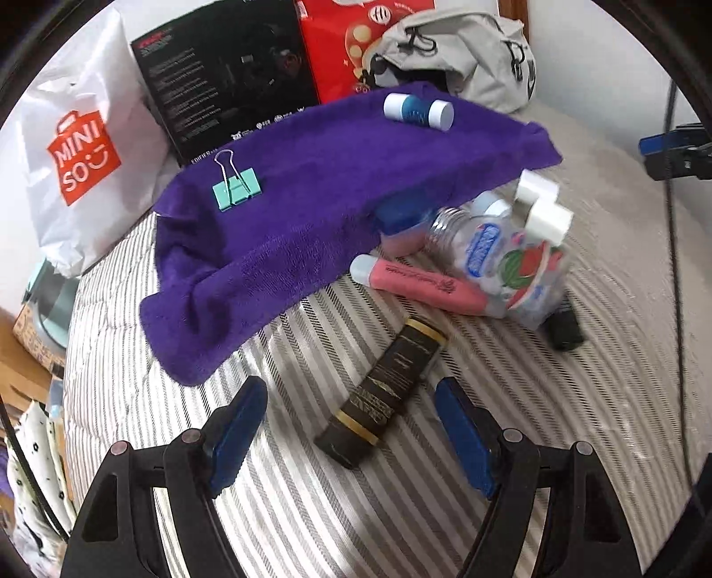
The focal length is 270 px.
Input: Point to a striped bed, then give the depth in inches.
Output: column 556, row 400, 4.0 inches
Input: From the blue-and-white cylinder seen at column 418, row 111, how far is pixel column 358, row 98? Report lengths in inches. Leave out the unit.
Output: 3.3
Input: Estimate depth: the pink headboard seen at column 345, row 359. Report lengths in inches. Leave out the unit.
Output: Not visible
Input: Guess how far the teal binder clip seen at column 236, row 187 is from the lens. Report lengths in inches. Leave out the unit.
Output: 8.4
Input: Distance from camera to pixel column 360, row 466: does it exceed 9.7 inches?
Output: No
